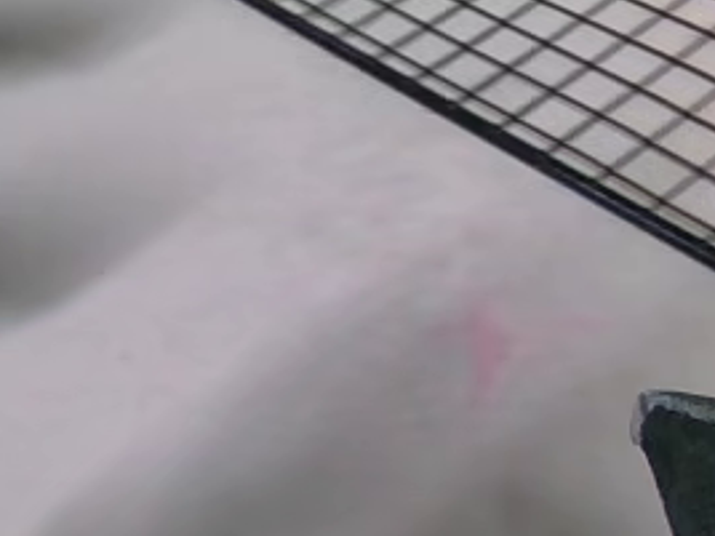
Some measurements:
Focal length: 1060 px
Of the spot at (x=209, y=486) and the spot at (x=102, y=225), the one farther from the camera is the spot at (x=102, y=225).
Of the spot at (x=686, y=297) and the spot at (x=529, y=81), the one farther from the camera is the spot at (x=529, y=81).
In this image, the depth of the spot at (x=364, y=180) is roughly 23.1cm.
The actual distance between the spot at (x=529, y=81) and the spot at (x=686, y=297) is close to 7.0cm.
